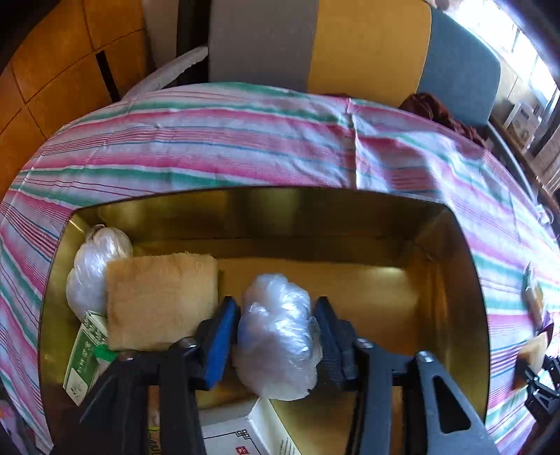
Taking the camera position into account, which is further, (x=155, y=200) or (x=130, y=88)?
(x=130, y=88)

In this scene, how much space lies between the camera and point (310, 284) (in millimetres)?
138

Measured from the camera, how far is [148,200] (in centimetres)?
10.8

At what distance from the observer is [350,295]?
13.5 cm

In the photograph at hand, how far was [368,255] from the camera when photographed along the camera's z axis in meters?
0.146

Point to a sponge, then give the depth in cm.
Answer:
(161,301), 9.9 cm

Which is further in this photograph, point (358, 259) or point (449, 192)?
point (449, 192)

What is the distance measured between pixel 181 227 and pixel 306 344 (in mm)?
105

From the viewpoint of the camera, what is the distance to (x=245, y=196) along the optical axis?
0.370ft

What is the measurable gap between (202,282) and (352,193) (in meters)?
0.095

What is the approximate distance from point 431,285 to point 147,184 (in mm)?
263

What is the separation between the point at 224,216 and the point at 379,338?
128mm

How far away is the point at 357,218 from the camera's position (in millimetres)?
129

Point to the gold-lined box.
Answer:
[452,280]

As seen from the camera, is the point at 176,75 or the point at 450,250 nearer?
the point at 450,250

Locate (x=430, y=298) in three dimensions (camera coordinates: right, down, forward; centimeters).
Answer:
(11.7, 4.1, 12.7)

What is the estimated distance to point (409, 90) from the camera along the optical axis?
0.487 meters

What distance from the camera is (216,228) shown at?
5.41 inches

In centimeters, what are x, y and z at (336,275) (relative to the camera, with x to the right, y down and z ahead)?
(4.2, 2.1, 14.1)

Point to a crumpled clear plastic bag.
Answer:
[278,336]
